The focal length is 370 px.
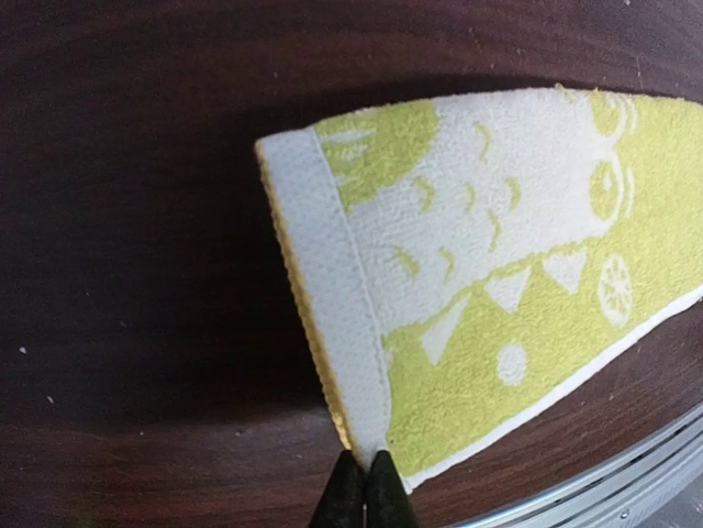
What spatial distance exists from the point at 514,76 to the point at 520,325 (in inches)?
3.88

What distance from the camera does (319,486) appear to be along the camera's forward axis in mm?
139

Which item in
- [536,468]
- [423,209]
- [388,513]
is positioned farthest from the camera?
[536,468]

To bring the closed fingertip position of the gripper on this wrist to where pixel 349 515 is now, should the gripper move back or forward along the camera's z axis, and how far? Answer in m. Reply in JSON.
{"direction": "back", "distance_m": 0.030}

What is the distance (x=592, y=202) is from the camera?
0.457 feet

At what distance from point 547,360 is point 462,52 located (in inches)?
5.00

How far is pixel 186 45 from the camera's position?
0.316ft

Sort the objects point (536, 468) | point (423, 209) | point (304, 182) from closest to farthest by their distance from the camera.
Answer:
point (304, 182)
point (423, 209)
point (536, 468)

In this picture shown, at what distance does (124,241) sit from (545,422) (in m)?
0.20

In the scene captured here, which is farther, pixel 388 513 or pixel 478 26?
pixel 478 26

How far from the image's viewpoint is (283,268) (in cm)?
11.9

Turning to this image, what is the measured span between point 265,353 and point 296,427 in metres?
0.03

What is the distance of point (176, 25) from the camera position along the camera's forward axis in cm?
9.4

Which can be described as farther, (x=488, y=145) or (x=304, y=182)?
(x=488, y=145)

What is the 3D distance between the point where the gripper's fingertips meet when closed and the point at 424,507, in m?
0.09

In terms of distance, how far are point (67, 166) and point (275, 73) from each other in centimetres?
7.8

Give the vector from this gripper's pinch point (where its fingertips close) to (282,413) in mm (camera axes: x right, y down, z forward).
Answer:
(-30, -2, 36)

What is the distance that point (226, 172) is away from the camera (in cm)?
10.9

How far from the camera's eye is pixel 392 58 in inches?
4.45

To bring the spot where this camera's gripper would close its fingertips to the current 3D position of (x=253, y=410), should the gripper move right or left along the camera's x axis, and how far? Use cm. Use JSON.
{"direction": "left", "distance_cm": 4.1}

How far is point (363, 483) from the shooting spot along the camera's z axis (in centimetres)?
7.8

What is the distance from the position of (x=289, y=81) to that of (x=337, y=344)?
0.273 feet

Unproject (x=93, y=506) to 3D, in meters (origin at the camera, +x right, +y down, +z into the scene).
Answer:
(-0.124, 0.107, 0.117)

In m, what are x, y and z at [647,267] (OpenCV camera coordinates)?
(0.152, -0.004, 0.156)

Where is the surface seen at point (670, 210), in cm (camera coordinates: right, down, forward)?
(17.5, -3.6, 15.6)

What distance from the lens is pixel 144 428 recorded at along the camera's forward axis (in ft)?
0.39
